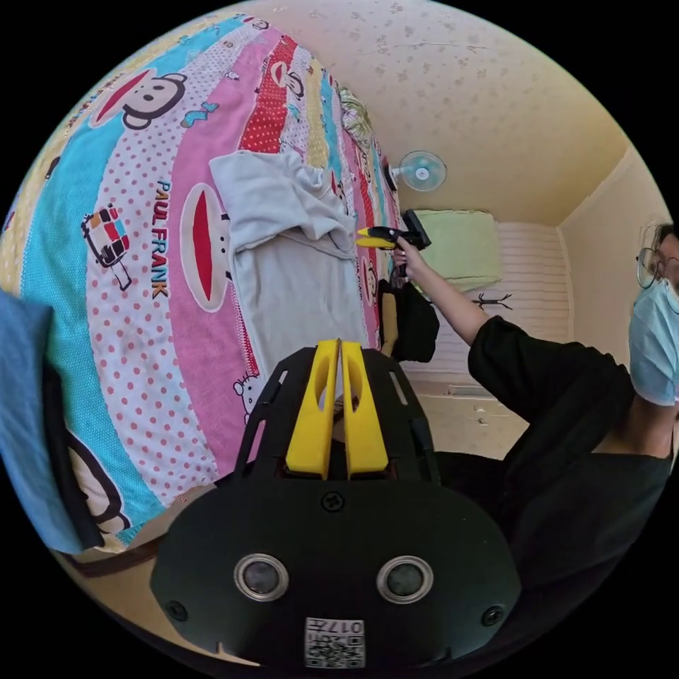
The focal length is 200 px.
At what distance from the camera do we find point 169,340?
180mm

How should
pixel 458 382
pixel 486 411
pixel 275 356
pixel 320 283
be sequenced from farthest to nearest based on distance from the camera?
pixel 458 382, pixel 486 411, pixel 320 283, pixel 275 356

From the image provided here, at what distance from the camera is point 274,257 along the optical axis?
0.318 m

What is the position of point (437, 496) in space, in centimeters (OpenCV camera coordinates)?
(2.8, 4.5, 4.5)

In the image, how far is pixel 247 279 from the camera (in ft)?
0.880

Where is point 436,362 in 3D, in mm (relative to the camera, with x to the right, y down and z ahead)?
(1315, 215, 2602)

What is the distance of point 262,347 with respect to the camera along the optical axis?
30.0cm

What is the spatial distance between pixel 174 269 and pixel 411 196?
229.6cm

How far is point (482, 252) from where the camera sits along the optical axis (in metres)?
1.804

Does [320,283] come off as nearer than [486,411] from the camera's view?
Yes

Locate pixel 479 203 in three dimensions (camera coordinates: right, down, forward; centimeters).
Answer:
(152.7, -161.2, 155.4)

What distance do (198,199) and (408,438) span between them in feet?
1.158

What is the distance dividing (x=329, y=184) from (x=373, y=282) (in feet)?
1.392

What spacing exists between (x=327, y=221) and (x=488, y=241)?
2.368m

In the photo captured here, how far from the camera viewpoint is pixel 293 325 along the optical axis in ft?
1.224

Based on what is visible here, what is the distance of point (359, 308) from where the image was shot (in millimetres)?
660

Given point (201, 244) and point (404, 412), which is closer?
point (404, 412)

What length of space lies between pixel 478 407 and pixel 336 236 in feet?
6.125

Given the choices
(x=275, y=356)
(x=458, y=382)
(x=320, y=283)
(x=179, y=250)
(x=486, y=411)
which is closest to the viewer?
(x=179, y=250)

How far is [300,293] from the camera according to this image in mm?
390

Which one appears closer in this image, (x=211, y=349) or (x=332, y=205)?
(x=211, y=349)

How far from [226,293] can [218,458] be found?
9.41 inches

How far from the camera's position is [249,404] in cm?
28.2
